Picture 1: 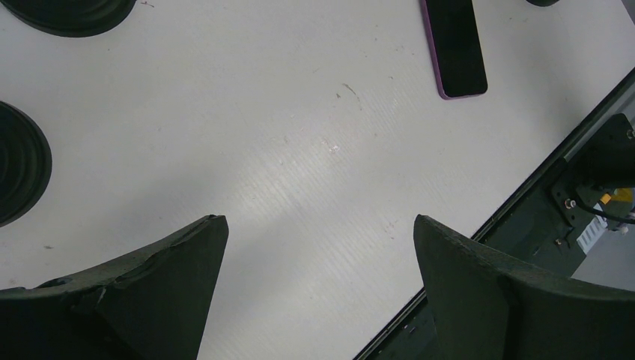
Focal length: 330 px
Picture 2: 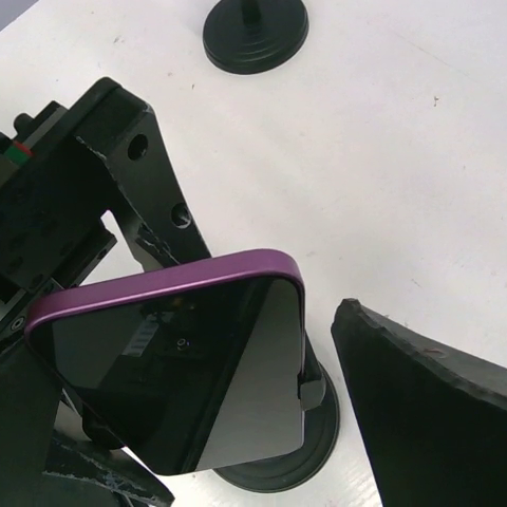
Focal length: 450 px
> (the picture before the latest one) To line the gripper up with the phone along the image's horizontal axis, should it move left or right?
Right.
